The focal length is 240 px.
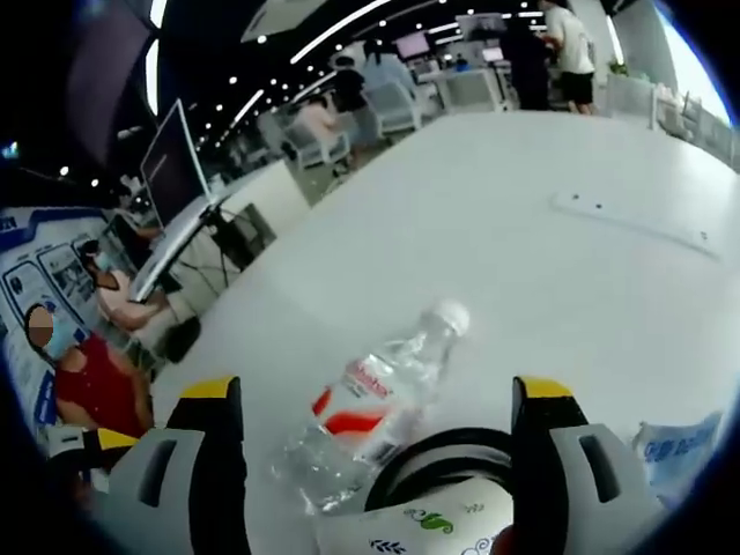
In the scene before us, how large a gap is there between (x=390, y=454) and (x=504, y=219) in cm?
25.5

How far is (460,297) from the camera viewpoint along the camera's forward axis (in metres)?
0.20

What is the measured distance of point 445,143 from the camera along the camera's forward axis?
504 mm

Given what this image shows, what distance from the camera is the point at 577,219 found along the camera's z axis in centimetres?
19.8

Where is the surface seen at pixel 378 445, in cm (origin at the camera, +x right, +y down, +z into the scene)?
(0.2, 8.9, 10.4)

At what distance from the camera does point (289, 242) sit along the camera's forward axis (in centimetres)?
42.4

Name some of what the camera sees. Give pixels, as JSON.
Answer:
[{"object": "long flat white strip", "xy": [629, 222]}]

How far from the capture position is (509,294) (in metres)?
0.18

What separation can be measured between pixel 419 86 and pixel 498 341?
330.6cm

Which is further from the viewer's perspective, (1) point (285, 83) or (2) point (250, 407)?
(1) point (285, 83)

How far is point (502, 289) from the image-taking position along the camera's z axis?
0.19 meters

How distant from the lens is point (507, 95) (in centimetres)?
174.0

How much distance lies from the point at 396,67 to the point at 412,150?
86.90 inches

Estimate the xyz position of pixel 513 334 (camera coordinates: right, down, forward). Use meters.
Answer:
(0.102, 0.045, 0.156)

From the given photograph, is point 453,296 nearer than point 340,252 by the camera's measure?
Yes

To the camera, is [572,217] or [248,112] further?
[248,112]

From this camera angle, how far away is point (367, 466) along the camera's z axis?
0.331 feet

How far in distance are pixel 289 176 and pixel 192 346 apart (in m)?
1.67
